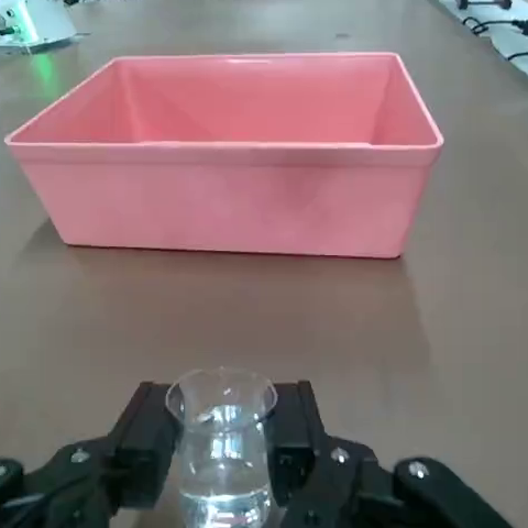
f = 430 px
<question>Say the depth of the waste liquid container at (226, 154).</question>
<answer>Approximately 29.6 cm.</answer>
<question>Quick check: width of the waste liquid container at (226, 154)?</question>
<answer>Approximately 30.4 cm.</answer>
